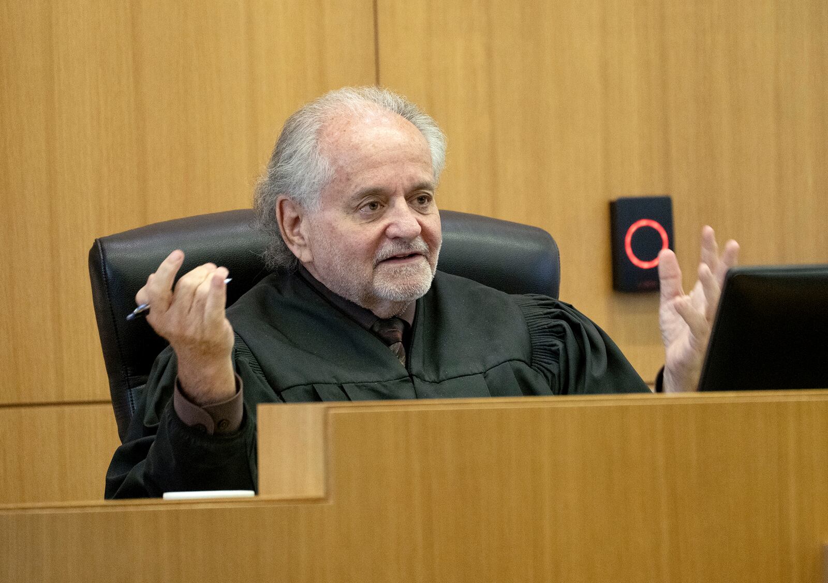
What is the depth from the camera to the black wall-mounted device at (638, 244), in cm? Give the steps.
Edges: (641, 196), (644, 291)
Physical size across the line of sight ≈ 13.1 cm
Apparent size = √((644 - 641)² + (291 - 196)²) = 95 px
Focal length ≈ 4180 px
Depth = focal length · physical size / apparent size = 4180 · 13.1 / 95 = 576.4 cm
